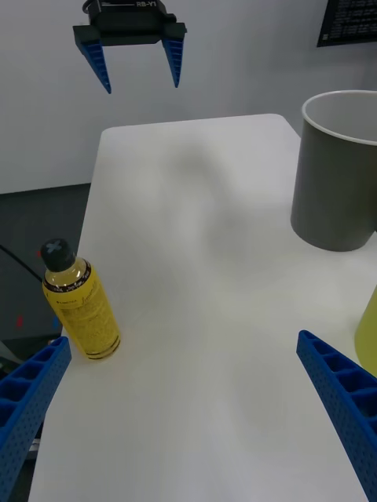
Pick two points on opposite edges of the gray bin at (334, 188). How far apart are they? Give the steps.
Actual size ≈ 28.3 cm
Edges: (333, 92), (333, 250)
Size in the image = 250 − 92 = 158 px
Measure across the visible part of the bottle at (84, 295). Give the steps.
Actual size ≈ 6.1 cm
Edges: (54, 311), (102, 286)
Size in the image = √((102 − 54)² + (311 − 286)²) = 54 px
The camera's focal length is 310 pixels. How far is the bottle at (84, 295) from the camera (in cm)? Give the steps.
Distance = focal length × actual size ÷ size in the image = 310 × 6.1 ÷ 54 = 35.0 cm
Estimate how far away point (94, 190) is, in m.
0.752
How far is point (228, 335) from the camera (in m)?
0.474
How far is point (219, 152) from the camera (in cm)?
86.6
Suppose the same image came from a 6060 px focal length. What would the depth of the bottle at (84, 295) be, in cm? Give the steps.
Distance = focal length × actual size ÷ size in the image = 6060 × 6.1 ÷ 54 = 684.6 cm
